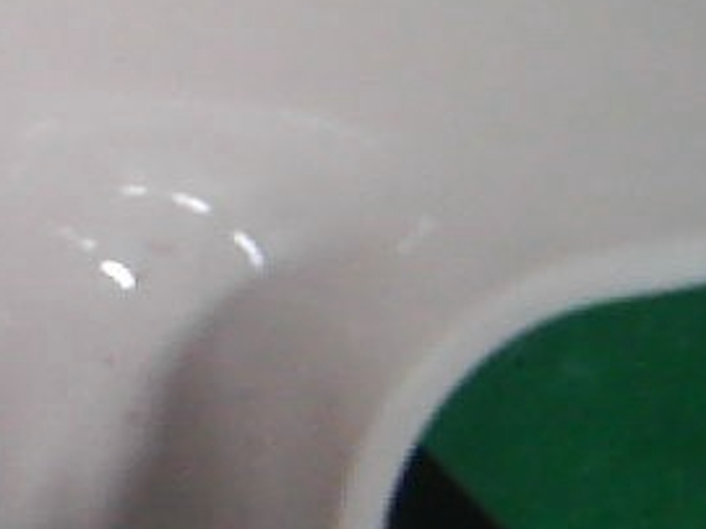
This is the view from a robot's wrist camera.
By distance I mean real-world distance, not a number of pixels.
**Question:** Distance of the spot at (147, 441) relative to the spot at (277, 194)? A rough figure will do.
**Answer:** approximately 3cm

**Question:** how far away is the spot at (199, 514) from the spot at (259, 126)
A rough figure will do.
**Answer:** approximately 4cm

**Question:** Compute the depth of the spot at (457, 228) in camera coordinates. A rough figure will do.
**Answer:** approximately 12cm

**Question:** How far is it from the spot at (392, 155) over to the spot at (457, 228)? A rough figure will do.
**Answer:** approximately 1cm

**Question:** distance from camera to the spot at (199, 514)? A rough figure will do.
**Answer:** approximately 10cm

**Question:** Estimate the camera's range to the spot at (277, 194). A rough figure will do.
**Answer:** approximately 12cm

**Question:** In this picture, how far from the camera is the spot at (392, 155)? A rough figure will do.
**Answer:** approximately 12cm

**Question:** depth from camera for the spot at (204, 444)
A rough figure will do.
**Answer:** approximately 10cm

